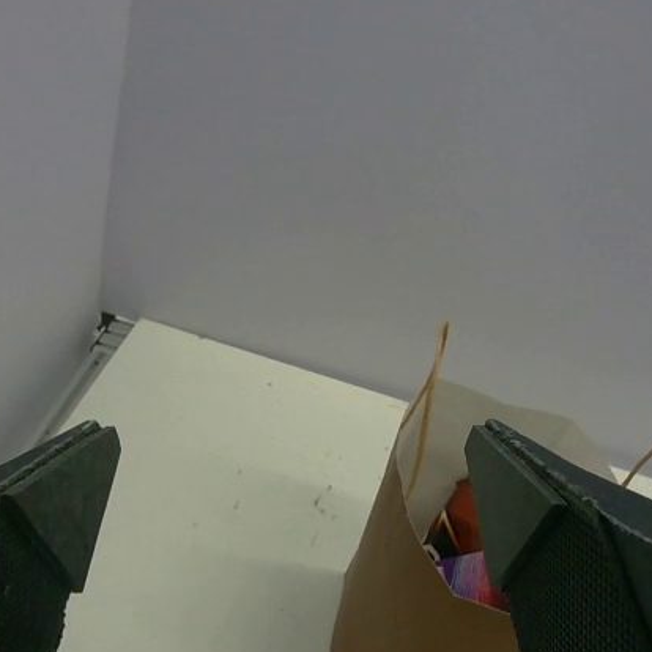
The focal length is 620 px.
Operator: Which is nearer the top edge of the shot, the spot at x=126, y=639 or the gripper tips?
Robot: The gripper tips are nearer the top of the shot than the spot at x=126, y=639.
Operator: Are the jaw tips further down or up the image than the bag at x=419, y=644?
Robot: The jaw tips are further up in the image.
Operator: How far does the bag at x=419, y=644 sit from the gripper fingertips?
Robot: About 25.6cm straight-line.
